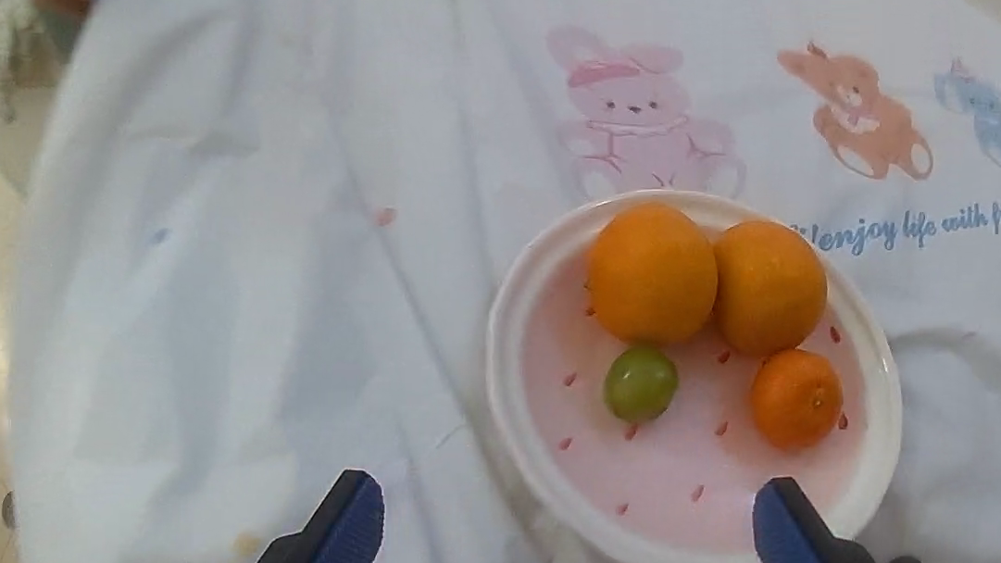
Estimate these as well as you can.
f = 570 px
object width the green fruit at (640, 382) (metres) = 0.030
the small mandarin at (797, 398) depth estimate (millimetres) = 231
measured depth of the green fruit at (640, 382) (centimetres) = 23.7
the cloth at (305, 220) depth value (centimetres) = 26.6
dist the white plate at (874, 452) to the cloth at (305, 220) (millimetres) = 301
